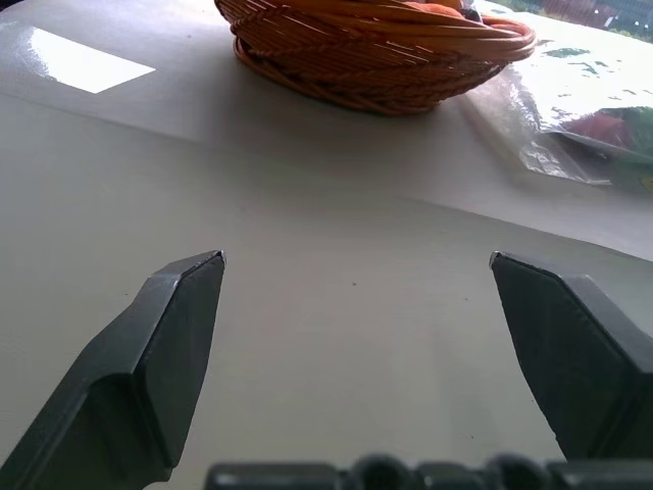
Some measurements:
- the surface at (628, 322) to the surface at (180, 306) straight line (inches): 3
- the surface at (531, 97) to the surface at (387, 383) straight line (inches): 11
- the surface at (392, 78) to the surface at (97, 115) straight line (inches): 7
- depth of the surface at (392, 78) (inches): 10
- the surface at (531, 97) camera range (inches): 12
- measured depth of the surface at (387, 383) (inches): 5
